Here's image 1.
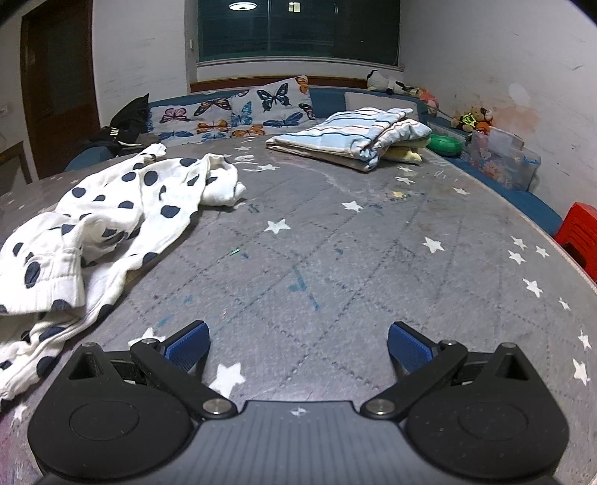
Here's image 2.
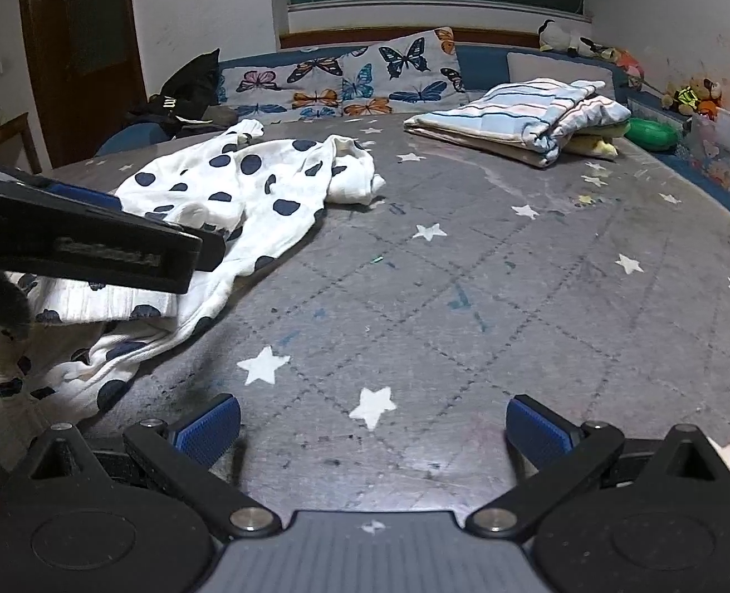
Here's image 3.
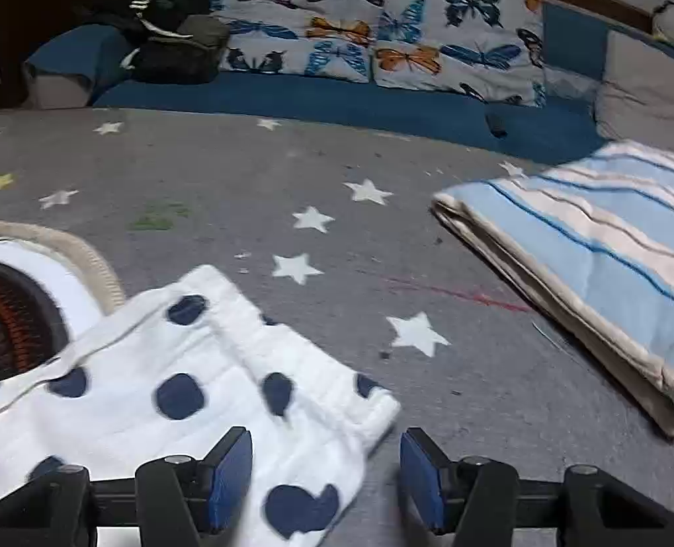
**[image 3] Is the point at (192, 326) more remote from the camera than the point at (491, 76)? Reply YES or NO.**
NO

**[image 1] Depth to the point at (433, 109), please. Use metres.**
Approx. 1.871 m

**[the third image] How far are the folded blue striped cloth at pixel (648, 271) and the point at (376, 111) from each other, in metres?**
Approx. 1.154 m

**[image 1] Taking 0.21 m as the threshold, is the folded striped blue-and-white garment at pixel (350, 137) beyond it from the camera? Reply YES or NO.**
YES

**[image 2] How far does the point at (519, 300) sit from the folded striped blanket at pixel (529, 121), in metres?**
Approx. 0.267 m

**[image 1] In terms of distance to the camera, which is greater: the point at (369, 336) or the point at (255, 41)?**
The point at (255, 41)

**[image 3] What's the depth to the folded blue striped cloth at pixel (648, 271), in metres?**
Approx. 0.215 m

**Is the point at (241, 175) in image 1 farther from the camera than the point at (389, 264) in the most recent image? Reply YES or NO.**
YES

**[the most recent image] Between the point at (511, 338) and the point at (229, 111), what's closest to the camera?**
The point at (511, 338)

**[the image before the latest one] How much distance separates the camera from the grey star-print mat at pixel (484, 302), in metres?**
Approx. 0.220 m

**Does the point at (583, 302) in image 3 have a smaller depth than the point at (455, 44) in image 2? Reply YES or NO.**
YES

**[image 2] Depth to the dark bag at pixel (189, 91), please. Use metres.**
Approx. 1.667 m

